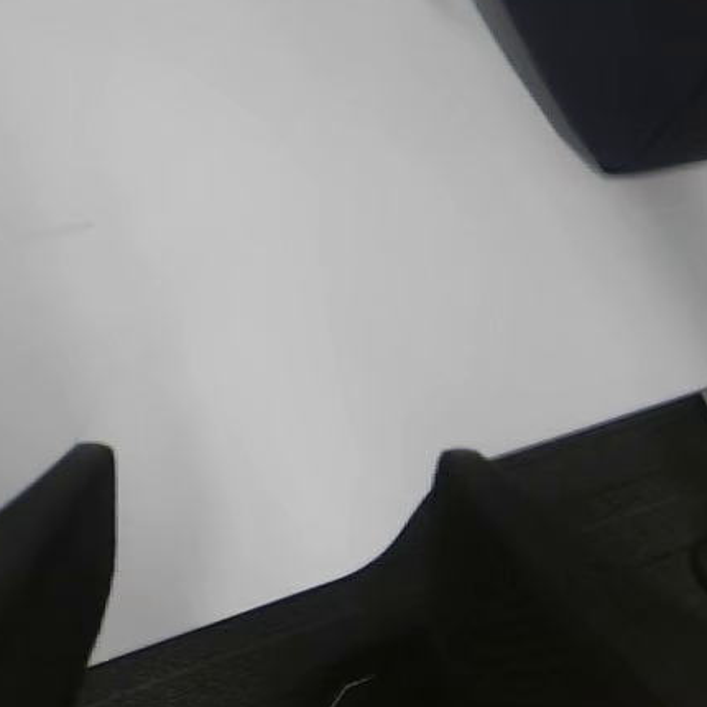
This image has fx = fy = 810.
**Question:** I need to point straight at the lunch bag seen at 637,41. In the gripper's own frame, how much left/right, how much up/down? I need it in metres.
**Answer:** The in-plane displacement from the gripper axis to the lunch bag seen at 637,41 amounts to 0.168 metres to the right and 0.060 metres up.

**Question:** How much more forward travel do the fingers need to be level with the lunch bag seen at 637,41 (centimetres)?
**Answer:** Still 30.3 centimetres.

